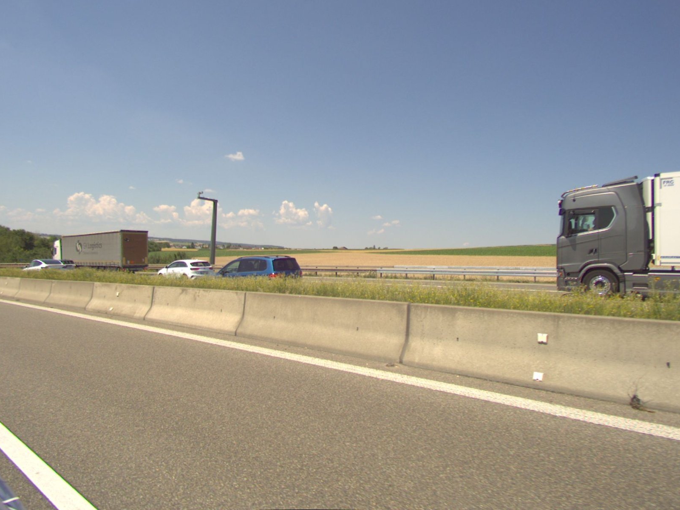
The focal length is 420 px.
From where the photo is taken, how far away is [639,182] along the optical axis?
1457 cm

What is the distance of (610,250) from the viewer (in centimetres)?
1494

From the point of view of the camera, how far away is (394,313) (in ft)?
19.8

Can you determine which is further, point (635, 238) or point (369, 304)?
point (635, 238)

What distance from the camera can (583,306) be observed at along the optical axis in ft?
19.5

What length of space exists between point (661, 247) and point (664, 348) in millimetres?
12234

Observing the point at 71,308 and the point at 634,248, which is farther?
the point at 634,248

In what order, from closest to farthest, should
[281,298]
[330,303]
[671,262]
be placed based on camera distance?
[330,303], [281,298], [671,262]

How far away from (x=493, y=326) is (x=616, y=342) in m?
1.20

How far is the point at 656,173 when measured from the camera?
14.2 m

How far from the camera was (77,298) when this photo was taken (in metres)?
12.8

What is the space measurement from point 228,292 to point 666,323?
806 centimetres

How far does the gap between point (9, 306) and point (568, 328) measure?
16718mm

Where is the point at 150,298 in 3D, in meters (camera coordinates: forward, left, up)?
(10.17, 4.69, -1.03)

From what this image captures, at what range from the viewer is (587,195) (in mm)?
15413

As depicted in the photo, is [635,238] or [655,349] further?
[635,238]

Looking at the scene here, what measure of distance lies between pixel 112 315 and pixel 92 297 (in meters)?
1.84

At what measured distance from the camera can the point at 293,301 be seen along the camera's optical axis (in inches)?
284

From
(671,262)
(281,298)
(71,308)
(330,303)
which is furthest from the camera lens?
(671,262)

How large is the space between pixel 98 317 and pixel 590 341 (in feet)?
36.3

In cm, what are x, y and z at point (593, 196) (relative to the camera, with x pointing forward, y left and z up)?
(1526, -871, 196)

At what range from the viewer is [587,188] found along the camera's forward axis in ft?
51.0

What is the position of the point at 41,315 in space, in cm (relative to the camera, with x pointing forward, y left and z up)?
(1130, 834, -164)
